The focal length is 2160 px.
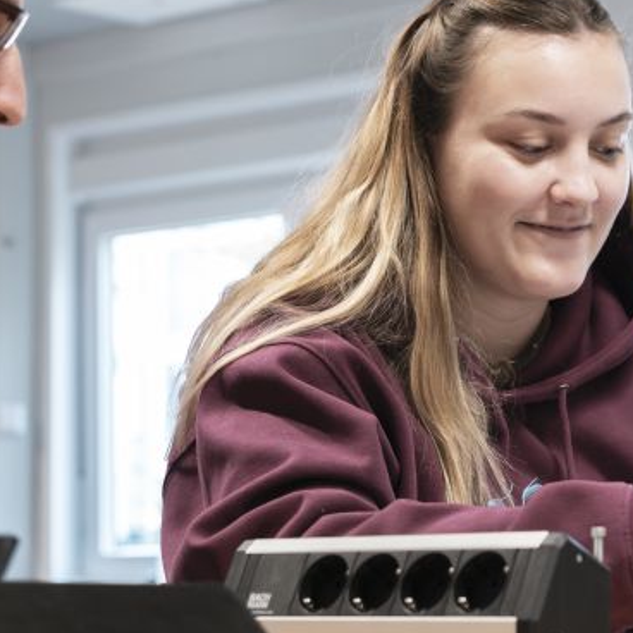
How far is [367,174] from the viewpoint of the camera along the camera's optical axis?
6.18 feet

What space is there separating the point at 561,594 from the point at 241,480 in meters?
0.43

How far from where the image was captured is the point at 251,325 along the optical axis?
1670 mm

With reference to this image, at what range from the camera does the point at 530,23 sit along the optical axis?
1.87 m

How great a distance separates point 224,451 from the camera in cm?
155

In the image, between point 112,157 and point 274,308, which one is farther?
point 112,157

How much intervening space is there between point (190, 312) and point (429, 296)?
21.8 feet

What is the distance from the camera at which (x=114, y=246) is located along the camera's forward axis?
8.61 metres

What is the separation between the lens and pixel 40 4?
781 centimetres

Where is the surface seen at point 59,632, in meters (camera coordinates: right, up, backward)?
(-0.11, -0.13, -0.91)

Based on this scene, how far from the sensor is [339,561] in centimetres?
124

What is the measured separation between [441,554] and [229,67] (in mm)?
6850

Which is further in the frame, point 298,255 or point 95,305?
point 95,305

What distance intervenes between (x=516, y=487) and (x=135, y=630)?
2.72 ft

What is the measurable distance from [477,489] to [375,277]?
0.65 feet

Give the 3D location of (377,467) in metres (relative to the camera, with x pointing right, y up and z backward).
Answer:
(0.04, -0.11, -1.56)

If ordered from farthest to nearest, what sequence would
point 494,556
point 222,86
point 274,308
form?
1. point 222,86
2. point 274,308
3. point 494,556

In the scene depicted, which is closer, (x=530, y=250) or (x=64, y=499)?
(x=530, y=250)

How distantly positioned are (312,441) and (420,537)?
0.33 m

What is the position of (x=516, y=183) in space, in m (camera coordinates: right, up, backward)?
(0.17, 0.11, -1.81)

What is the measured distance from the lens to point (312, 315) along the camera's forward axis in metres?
1.67

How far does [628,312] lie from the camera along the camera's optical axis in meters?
1.94

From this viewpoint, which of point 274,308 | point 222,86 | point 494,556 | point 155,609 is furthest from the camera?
point 222,86
